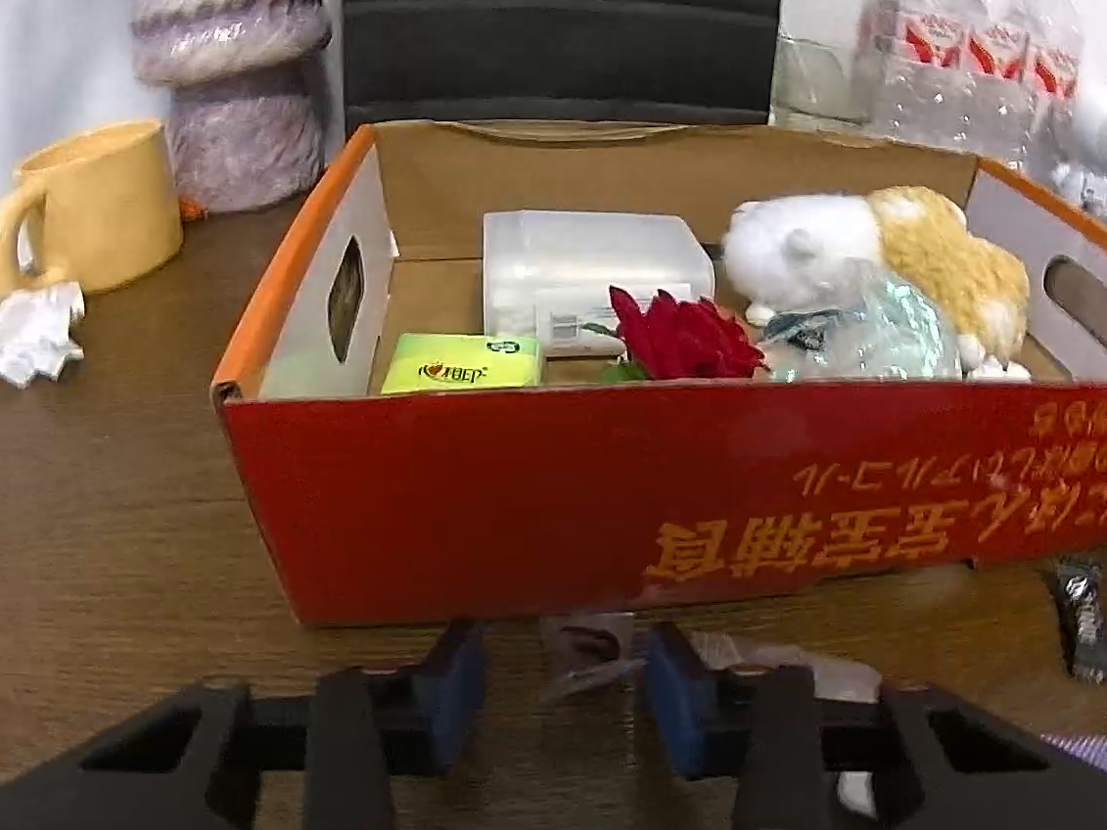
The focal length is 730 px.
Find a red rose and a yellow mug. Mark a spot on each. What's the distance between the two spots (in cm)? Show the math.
Red rose: pixel (676, 340), depth ≈ 19.8 cm
Yellow mug: pixel (94, 203), depth ≈ 31.0 cm
Difference in the image plane ≈ 29.7 cm
Depth difference = 31.0 - 19.8 = 11.2 cm
Distance = sqrt(difference in the image plane^2 + depth difference^2) = sqrt(29.7^2 + 11.2^2) = 31.7 cm
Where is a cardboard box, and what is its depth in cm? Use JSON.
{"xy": [568, 494], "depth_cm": 15.1}
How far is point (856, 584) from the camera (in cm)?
19.3
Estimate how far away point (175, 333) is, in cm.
30.1
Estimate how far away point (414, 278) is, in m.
0.330
